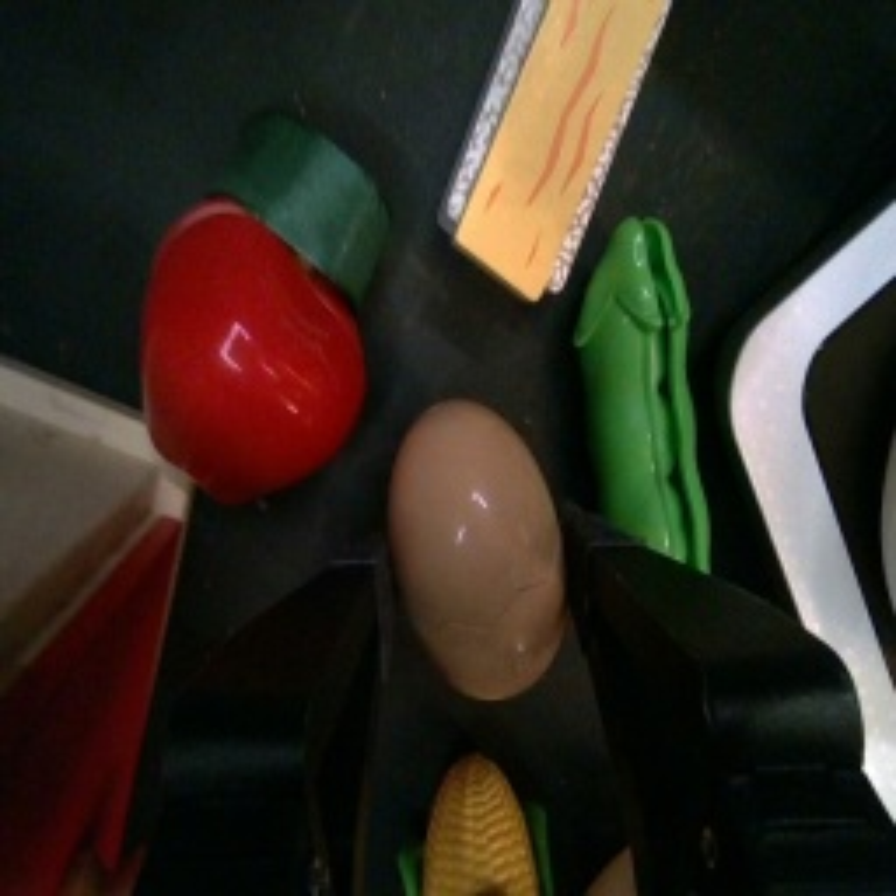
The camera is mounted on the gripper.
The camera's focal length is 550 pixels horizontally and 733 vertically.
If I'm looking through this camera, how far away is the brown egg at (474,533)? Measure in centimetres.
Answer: Approximately 12.2 cm
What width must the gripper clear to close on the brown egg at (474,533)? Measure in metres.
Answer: Approximately 0.039 m
